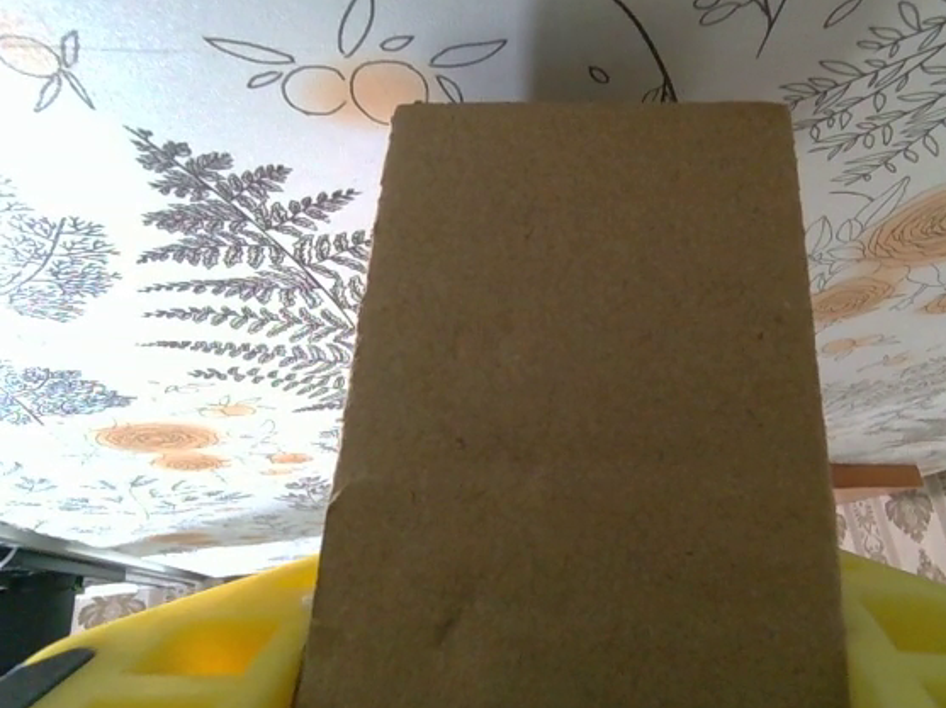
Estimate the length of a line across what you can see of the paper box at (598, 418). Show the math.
True span ~ 5.1 cm
Endpoints: (345, 418), (822, 418)
Apparent span = 822 - 345 = 477 px
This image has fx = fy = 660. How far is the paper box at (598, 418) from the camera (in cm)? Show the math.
Distance from the camera = focal length * true span / apparent span = 660 * 5.1 / 477 = 7.1 cm
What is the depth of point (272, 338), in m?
0.165
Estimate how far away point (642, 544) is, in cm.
6.7
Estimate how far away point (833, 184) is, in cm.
12.9
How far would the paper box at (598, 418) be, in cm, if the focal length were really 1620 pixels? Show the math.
Distance from the camera = focal length * true span / apparent span = 1620 * 5.1 / 477 = 17.3 cm
